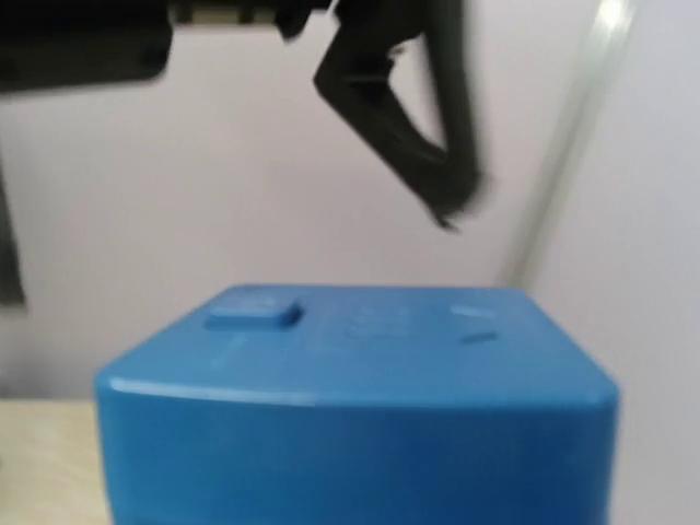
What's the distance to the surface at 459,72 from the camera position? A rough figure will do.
0.13 m
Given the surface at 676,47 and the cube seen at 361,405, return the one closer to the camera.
the cube seen at 361,405
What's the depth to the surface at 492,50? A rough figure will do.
0.66 m
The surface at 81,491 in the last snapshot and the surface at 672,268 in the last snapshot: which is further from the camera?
the surface at 672,268 in the last snapshot
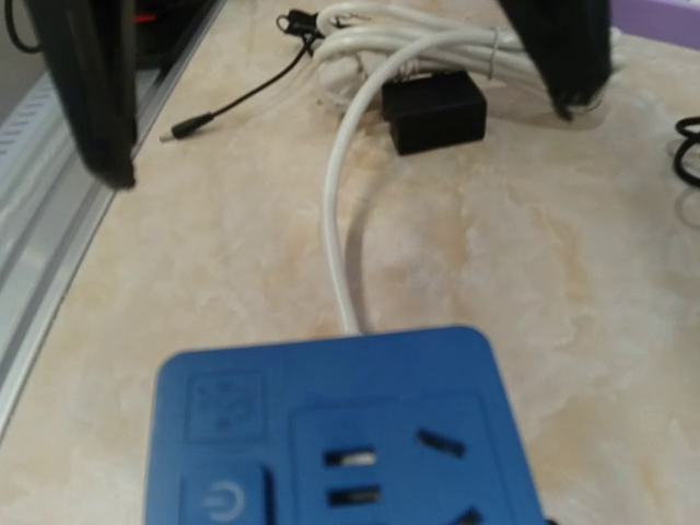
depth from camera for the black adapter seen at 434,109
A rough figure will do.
0.28 m
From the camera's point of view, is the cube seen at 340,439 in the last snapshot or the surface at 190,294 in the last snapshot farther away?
the surface at 190,294 in the last snapshot
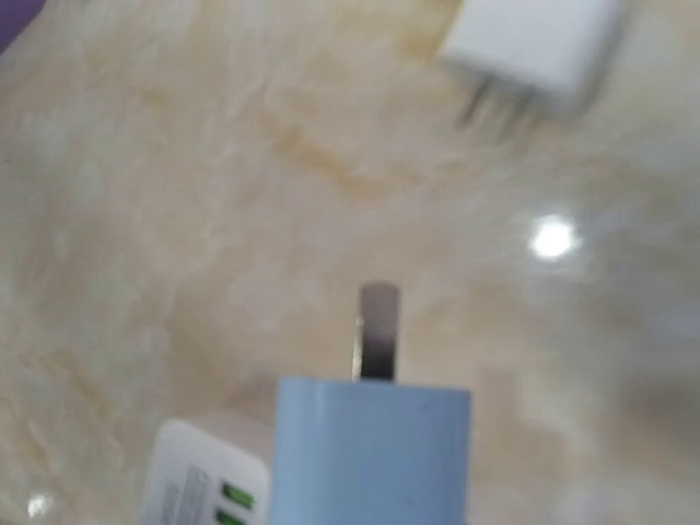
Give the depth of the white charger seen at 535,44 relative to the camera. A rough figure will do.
0.14 m
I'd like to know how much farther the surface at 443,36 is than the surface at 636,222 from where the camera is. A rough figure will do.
0.03 m
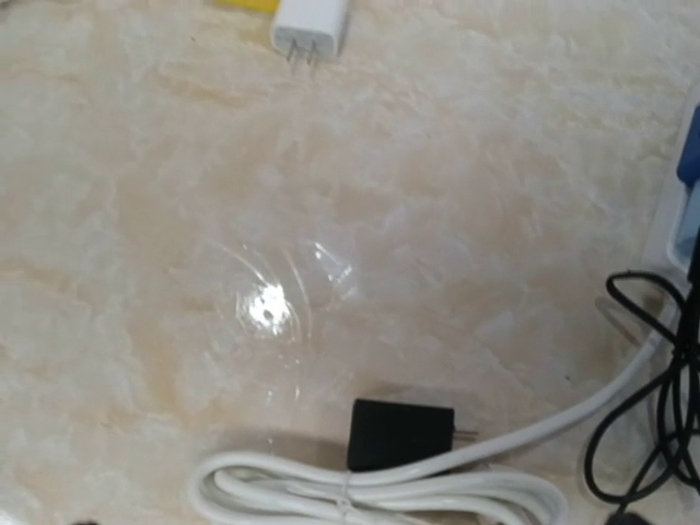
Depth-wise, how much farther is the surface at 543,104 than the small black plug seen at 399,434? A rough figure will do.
0.08 m
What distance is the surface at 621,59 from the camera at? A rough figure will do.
0.36 m
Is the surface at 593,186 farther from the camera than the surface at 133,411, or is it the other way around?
the surface at 593,186
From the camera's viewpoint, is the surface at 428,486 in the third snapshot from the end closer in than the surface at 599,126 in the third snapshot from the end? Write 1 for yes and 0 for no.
1
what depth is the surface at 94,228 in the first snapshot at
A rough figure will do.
0.59 m
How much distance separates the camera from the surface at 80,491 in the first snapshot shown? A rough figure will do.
0.53 m
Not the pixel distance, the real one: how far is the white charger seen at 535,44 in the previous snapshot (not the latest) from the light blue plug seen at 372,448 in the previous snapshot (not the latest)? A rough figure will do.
0.12 m
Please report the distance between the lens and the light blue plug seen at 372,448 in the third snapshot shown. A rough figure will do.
0.07 m
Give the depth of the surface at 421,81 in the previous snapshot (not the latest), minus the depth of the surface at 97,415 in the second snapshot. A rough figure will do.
-0.03 m
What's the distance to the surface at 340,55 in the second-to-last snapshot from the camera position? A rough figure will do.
0.20 m
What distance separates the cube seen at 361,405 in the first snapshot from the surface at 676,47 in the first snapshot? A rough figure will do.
0.78 m
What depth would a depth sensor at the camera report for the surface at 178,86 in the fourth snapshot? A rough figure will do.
0.33 m
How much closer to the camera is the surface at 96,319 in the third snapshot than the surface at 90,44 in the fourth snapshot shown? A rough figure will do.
0.11 m
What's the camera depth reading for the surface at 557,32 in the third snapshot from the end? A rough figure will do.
0.10 m
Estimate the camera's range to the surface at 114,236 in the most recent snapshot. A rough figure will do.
0.31 m
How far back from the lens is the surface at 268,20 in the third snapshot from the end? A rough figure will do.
0.42 m
